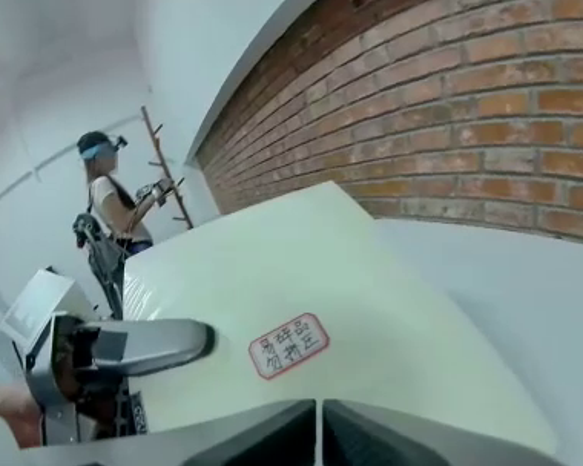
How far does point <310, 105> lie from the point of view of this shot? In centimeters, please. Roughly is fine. 81cm
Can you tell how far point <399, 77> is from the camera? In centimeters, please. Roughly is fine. 51cm
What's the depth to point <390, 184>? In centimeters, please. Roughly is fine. 66cm
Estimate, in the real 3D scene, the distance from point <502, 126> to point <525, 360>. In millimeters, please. 447mm
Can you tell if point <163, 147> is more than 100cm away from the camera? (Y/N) Y
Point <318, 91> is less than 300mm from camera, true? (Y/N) N
